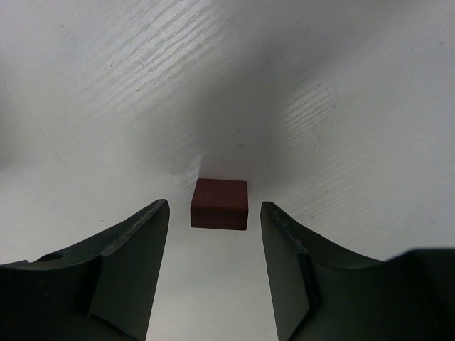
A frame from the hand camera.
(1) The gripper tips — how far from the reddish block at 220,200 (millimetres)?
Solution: From the end effector fingertips to the reddish block at 220,200 it is 6 mm.
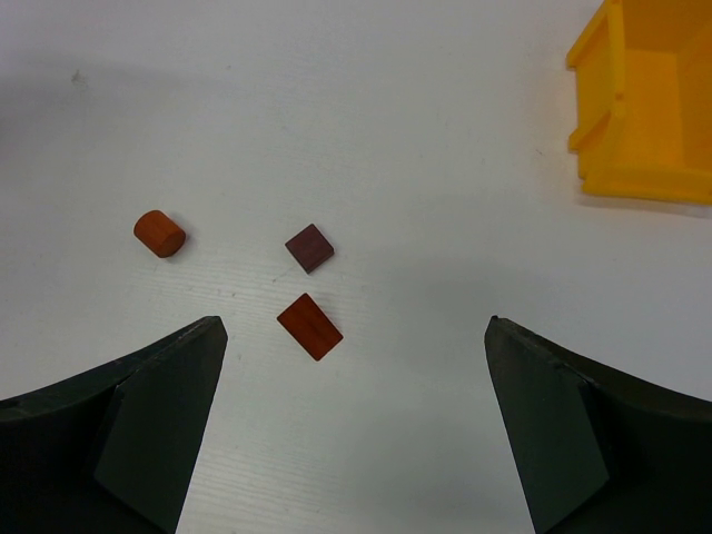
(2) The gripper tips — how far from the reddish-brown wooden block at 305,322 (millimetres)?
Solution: From the end effector fingertips to the reddish-brown wooden block at 305,322 it is 189 mm.
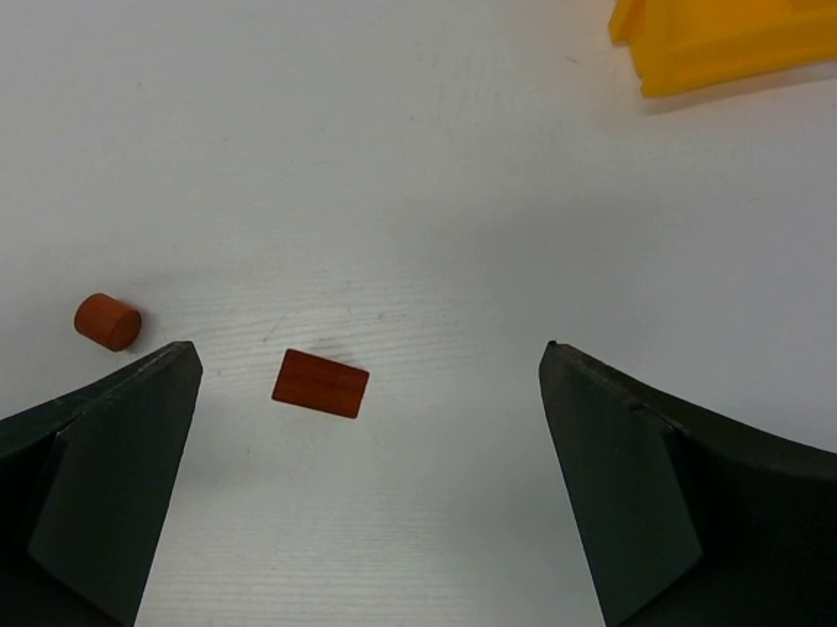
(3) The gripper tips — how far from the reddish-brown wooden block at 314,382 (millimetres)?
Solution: From the end effector fingertips to the reddish-brown wooden block at 314,382 it is 183 mm.
